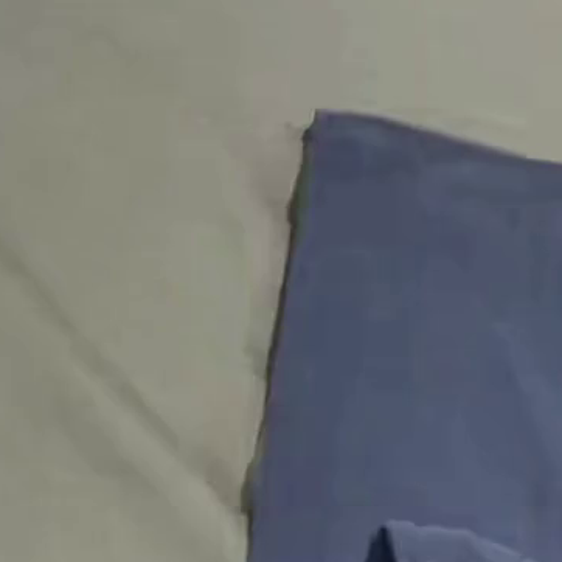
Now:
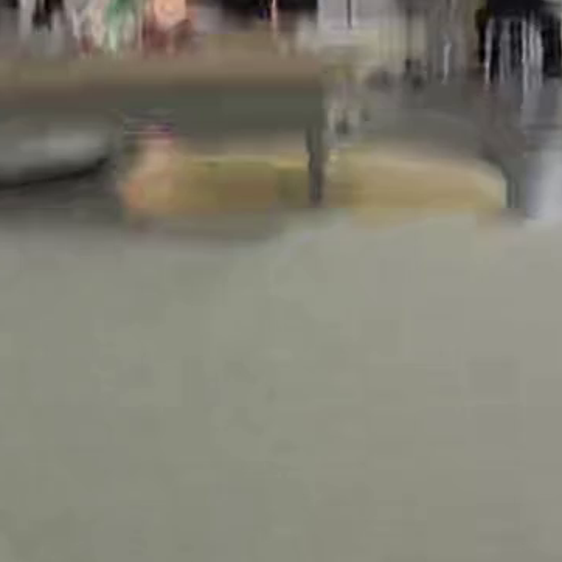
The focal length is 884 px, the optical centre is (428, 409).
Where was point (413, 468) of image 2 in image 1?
[409, 51]
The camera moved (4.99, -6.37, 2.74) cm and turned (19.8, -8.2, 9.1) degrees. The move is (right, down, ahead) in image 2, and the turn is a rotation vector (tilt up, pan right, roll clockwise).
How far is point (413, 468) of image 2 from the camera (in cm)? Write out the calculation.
In image 1: (409, 51)
Lens distortion: too large to triangulate
Depth ~ 48.5 cm
